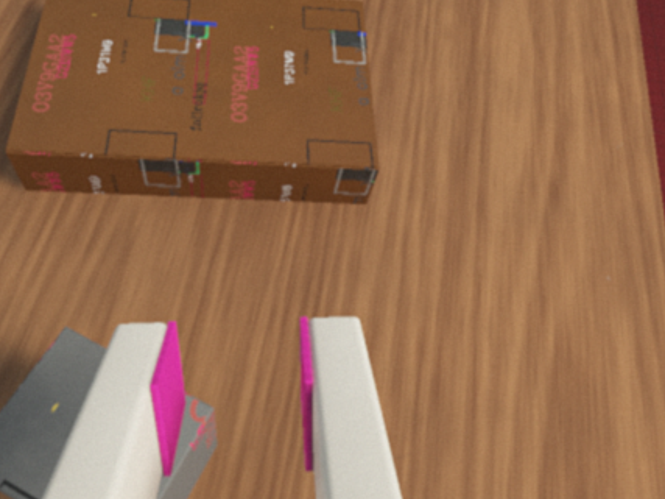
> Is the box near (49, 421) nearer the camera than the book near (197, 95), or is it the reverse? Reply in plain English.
The box is closest.
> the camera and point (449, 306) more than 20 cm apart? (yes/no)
Yes.
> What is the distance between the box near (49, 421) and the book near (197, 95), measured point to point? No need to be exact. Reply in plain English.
It comes to 19 cm.
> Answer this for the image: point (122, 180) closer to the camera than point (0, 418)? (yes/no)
No.
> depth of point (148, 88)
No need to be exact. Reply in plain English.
That's 33 cm.
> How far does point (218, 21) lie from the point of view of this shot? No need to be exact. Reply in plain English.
About 36 cm from the camera.
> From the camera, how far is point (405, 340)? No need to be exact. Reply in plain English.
32 cm from the camera.
